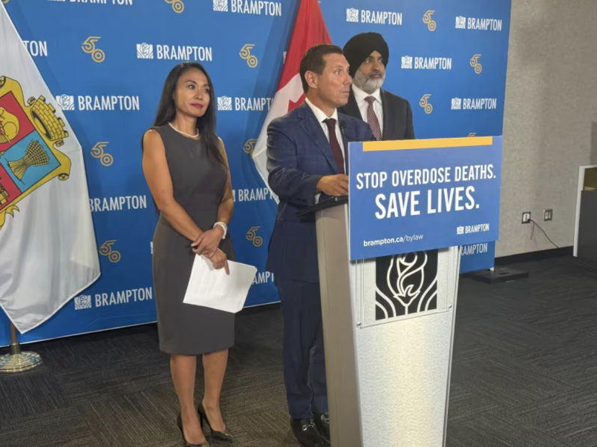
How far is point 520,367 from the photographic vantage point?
335 cm

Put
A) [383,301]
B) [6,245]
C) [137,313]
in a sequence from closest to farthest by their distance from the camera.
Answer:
[383,301], [6,245], [137,313]

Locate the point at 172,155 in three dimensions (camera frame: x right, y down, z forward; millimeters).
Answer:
(-463, -251, 2332)

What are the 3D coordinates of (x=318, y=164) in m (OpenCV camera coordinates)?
(0.07, -0.21, 2.26)

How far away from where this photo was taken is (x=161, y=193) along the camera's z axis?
2.31 m

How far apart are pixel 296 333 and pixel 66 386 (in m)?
1.40

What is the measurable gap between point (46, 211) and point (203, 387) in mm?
1297

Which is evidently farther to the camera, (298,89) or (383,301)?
(298,89)

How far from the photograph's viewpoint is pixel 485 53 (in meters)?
5.00

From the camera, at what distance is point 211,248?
2.37 m

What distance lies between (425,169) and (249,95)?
2.69 m

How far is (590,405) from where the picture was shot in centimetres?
290

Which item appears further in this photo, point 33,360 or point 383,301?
point 33,360

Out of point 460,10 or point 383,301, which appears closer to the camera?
point 383,301

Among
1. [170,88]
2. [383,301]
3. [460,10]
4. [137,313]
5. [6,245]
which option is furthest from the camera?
[460,10]

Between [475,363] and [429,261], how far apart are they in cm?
190

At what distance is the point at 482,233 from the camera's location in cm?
174

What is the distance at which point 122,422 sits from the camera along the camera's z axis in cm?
273

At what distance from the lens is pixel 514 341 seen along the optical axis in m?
3.76

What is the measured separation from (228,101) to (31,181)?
1.31 meters

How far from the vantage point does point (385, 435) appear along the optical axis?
5.59 ft

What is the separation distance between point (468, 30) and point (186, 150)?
3.29 meters

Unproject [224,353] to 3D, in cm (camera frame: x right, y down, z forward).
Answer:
(-29, 52, 252)
